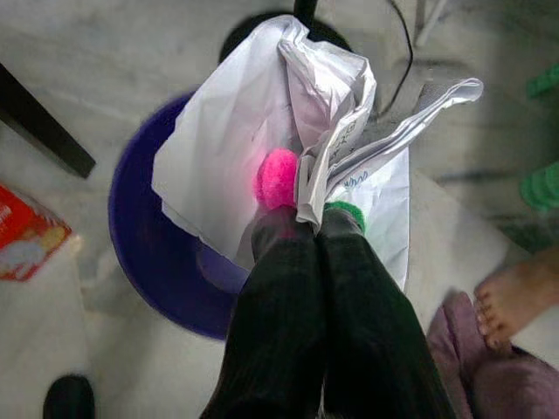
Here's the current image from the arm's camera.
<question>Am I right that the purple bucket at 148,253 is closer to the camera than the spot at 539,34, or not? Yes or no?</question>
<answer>yes</answer>
